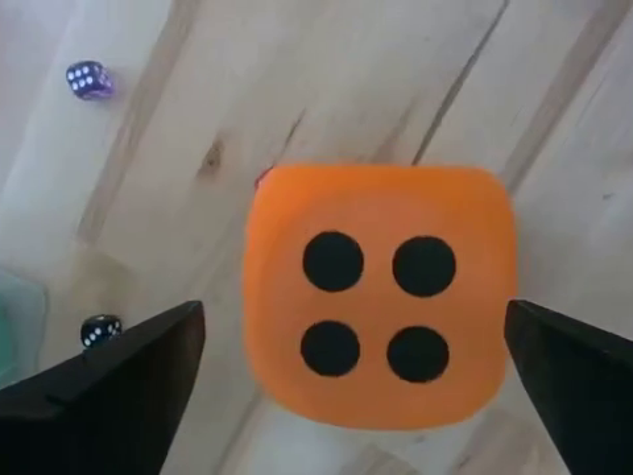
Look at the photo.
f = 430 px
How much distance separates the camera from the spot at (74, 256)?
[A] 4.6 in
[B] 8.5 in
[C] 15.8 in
B
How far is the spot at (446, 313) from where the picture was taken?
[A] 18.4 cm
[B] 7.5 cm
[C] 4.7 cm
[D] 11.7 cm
D
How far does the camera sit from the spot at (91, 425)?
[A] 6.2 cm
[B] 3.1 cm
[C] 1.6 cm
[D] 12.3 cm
A
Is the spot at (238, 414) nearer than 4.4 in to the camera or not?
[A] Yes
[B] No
B
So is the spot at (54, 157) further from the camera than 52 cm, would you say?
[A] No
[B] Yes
A
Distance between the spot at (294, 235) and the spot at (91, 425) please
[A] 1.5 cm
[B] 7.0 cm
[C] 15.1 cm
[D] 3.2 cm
B
